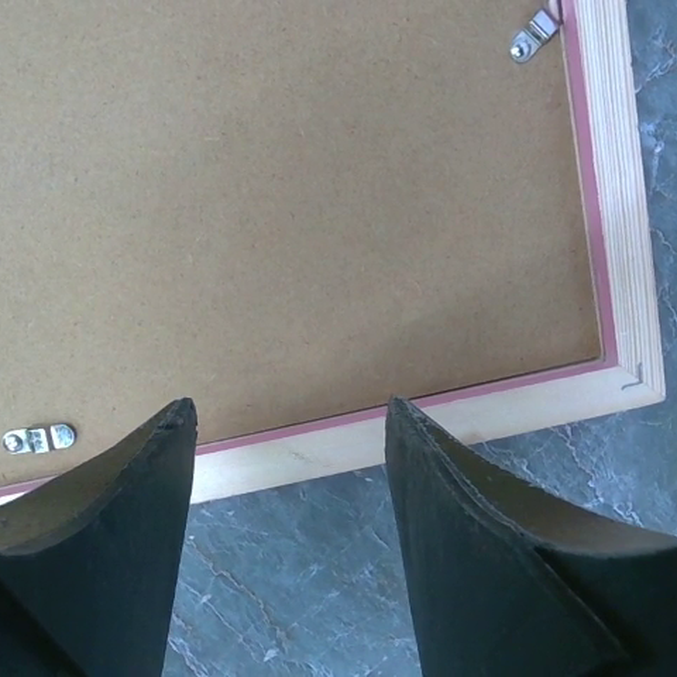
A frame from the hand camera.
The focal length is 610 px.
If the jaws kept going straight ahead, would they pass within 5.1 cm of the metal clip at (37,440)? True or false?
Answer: False
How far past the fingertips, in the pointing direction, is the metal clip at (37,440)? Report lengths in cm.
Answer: Around 1.6 cm
